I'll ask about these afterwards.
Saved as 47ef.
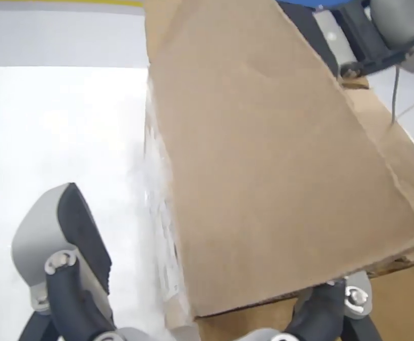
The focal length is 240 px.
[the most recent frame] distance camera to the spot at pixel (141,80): 48 centimeters
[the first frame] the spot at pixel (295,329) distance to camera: 6 centimeters
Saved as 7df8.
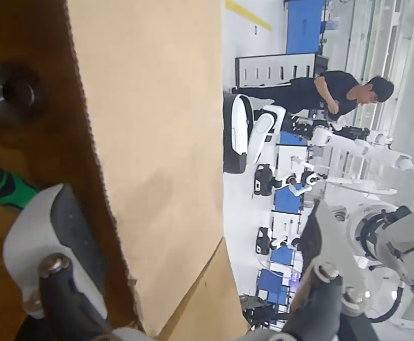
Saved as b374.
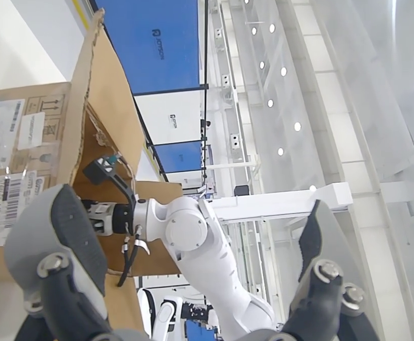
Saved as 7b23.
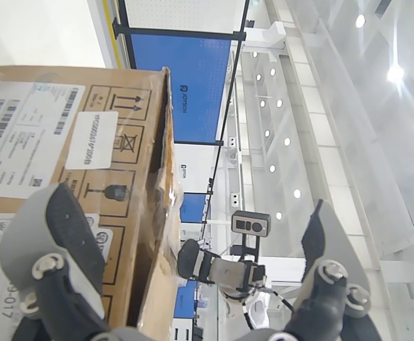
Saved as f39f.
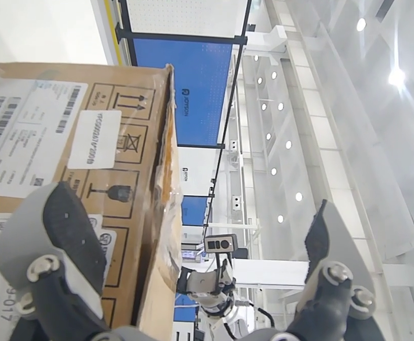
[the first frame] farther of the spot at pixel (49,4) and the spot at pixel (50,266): the spot at pixel (49,4)
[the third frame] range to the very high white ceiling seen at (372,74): 470 centimeters
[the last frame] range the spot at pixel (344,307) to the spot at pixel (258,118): 777 centimeters
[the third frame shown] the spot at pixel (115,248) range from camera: 50 centimeters
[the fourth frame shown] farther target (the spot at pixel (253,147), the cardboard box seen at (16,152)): the spot at pixel (253,147)
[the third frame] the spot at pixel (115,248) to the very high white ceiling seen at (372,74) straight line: 570 centimeters
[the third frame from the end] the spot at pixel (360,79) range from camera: 497 centimeters
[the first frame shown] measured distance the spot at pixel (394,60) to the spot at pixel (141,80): 43 centimeters
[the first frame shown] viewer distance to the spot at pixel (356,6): 14 centimeters
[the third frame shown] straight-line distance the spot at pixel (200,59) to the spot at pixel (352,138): 366 centimeters
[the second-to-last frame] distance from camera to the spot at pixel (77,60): 36 centimeters
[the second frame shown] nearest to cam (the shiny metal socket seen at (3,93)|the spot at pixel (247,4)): the shiny metal socket seen at (3,93)
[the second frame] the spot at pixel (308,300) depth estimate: 7 centimeters
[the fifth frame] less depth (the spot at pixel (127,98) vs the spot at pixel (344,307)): the spot at pixel (344,307)
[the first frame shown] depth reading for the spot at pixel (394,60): 13 centimeters
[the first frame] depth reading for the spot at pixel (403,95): 225 centimeters
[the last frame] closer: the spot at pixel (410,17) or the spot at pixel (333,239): the spot at pixel (333,239)
